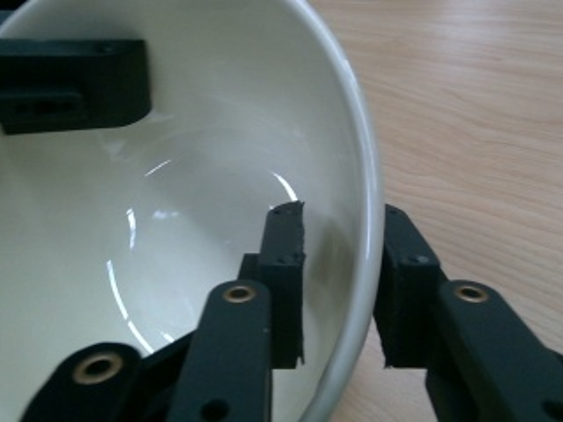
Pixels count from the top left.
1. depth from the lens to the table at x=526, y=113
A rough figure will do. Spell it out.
twenty-seven centimetres
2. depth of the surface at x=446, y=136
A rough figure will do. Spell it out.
twenty-seven centimetres
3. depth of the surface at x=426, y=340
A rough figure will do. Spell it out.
seven centimetres
